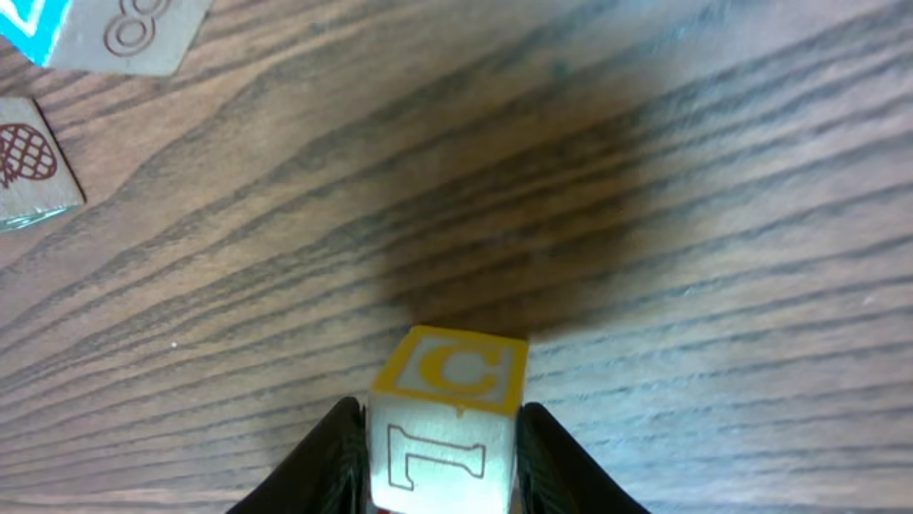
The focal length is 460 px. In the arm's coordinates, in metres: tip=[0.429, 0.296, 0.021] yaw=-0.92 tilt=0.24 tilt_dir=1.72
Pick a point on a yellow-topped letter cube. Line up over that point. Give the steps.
Yellow-topped letter cube: pixel (448, 384)
Going straight down, the gripper lands at: (451, 425)
Error right in the image ≈ 0.000 m
Error up in the image ≈ 0.011 m
Image right, in the arm's axes = (cos(yaw), sin(yaw)) = (cos(-0.92), sin(-0.92)) = (0.606, -0.796)
Image up, in the arm's axes = (-sin(yaw), cos(yaw)) = (0.796, 0.606)
Move = error right × image right + error up × image up = 0.000 × (0.606, -0.796) + 0.011 × (0.796, 0.606) = (0.009, 0.007) m
Target = tip + move = (0.429, 0.296) + (0.009, 0.007) = (0.438, 0.303) m
Distance to move = √(0.009² + 0.007²) = 0.011 m
Lined up before the move (within 0.02 m)? 0.011 < 0.02, so yes
